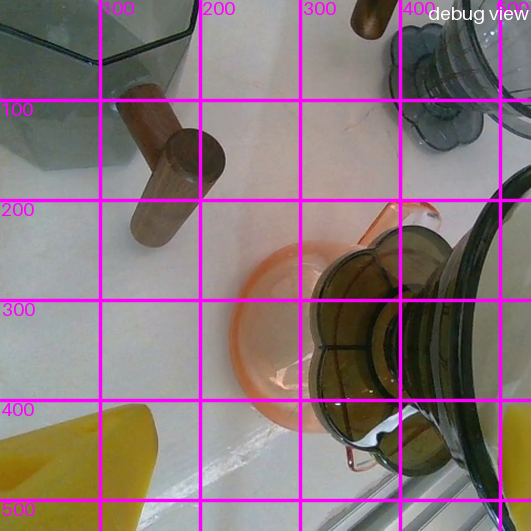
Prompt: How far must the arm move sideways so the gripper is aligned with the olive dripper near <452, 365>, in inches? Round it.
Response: Approximately 1 inch to the right.

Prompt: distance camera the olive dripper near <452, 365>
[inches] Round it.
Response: Its depth is about 4 inches.

